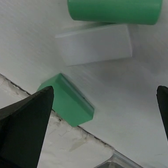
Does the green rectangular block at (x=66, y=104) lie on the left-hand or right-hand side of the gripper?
Left
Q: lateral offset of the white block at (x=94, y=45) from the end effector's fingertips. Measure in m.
Left by 0.010 metres
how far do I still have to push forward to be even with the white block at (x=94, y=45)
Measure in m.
0.024 metres
